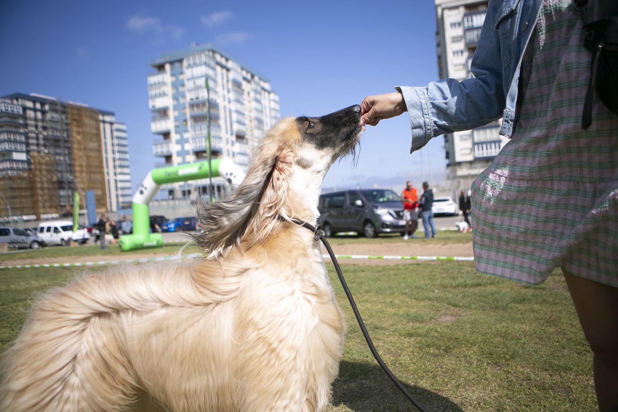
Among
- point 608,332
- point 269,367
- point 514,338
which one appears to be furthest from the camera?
point 514,338

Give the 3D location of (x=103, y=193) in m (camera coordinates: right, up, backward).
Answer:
(-44.38, 2.81, -79.31)

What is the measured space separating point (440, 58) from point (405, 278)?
69332 mm

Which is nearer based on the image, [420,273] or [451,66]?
[420,273]

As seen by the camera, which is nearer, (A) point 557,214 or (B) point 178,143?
(A) point 557,214

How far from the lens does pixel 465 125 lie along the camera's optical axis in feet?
5.97

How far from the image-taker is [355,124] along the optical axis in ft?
8.05

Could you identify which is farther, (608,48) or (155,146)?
(155,146)

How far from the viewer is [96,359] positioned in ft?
5.63

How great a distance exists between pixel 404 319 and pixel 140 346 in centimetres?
314

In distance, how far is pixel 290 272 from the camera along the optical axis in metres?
1.95

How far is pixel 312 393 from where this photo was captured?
184cm

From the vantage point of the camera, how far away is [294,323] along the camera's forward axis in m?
1.81

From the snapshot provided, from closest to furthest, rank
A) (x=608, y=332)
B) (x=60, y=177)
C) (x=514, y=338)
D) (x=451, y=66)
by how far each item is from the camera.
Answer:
(x=608, y=332) < (x=514, y=338) < (x=451, y=66) < (x=60, y=177)

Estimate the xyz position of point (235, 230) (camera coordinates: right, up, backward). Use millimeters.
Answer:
(-430, -142, -2158)

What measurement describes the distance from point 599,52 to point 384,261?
775 centimetres

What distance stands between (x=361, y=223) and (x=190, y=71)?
2691 inches

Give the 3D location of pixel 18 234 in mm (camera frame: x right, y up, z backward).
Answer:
(-21329, -2086, -26891)

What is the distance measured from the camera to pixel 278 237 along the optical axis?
2121mm

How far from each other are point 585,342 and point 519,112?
280 cm

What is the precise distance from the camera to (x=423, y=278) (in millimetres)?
6328

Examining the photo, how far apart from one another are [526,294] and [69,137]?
86.1m

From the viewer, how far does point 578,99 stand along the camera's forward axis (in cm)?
124
